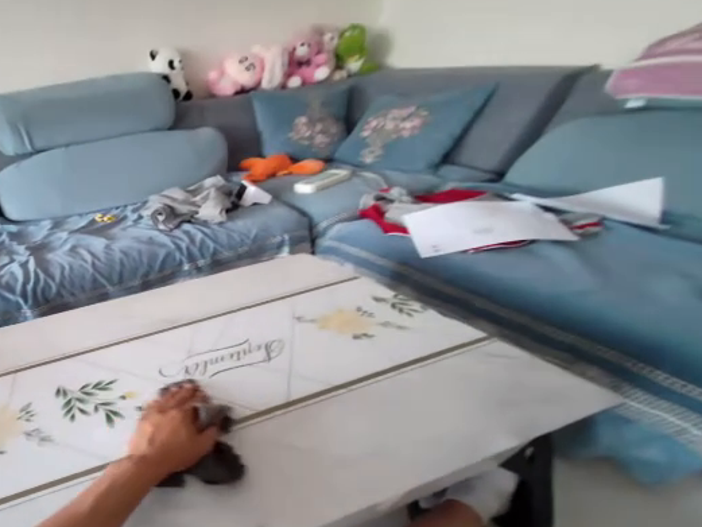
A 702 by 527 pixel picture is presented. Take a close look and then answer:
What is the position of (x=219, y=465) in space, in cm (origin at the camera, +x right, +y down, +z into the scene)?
(-12.4, 29.8, 42.7)

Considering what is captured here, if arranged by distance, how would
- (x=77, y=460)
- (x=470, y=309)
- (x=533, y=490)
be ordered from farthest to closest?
(x=470, y=309), (x=533, y=490), (x=77, y=460)

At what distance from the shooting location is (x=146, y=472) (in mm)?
348

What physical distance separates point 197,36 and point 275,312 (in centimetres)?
157.6

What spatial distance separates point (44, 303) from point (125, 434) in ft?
2.174

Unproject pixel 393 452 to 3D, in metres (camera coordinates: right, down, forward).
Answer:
(0.056, 0.287, 0.521)

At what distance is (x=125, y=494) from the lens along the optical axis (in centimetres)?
31.3

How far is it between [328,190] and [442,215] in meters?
0.397

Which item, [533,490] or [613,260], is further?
[613,260]

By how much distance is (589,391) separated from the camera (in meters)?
0.691

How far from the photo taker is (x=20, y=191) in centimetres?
122.1

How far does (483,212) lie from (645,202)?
335mm

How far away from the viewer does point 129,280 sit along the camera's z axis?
1.036 m

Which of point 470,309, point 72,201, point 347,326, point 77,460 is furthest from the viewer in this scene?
point 72,201

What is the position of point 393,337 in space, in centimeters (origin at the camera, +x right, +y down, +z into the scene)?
(6.5, 15.6, 76.5)

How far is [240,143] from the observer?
5.942 ft

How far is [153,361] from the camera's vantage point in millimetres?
584

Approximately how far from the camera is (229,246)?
4.033 feet

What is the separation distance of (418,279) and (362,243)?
21.2 centimetres

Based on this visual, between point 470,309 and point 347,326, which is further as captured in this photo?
point 470,309

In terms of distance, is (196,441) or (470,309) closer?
(196,441)

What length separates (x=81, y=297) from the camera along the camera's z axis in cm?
95.5

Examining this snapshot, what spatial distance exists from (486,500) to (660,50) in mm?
1331
